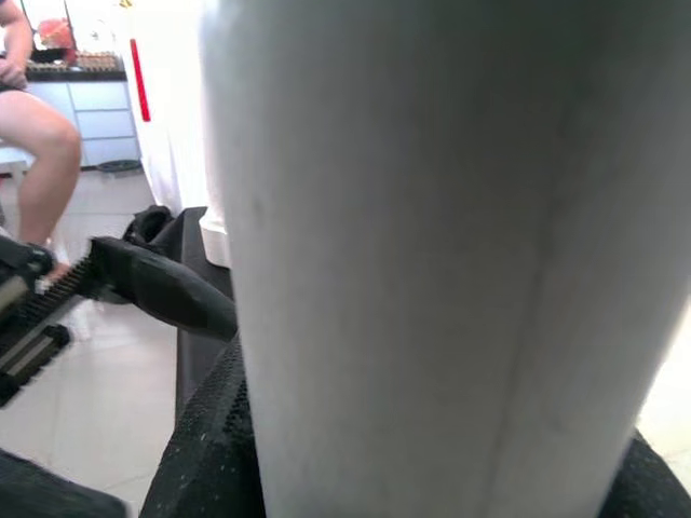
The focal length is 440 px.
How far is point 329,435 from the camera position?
0.057 meters

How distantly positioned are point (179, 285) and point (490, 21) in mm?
158

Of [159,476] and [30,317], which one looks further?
[30,317]

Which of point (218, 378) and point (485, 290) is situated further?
point (218, 378)

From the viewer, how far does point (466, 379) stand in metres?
0.050

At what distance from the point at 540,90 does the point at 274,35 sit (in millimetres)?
26

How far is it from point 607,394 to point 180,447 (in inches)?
2.23

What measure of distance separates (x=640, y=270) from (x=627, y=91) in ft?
0.062

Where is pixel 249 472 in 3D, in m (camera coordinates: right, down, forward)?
(-0.014, 0.030, 0.061)

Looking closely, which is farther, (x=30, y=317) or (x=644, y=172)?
(x=30, y=317)

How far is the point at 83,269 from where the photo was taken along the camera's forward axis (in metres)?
0.182

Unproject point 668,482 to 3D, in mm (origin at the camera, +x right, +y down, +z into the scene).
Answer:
(46, 33, 64)

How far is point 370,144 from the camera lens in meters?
0.043

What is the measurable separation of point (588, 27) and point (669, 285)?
3.0 centimetres

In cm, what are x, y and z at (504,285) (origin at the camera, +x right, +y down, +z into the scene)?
(1.6, 0.3, 4.5)

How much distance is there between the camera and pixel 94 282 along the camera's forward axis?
18.1cm

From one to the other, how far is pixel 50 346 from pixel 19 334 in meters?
0.012

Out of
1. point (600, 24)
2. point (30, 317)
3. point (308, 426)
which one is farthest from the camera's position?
point (30, 317)

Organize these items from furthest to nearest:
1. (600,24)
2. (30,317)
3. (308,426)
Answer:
1. (30,317)
2. (308,426)
3. (600,24)

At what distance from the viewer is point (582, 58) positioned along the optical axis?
1.50 inches

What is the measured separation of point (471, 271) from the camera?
0.045 meters

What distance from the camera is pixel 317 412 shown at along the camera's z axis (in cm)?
5.6

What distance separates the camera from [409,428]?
0.174 ft
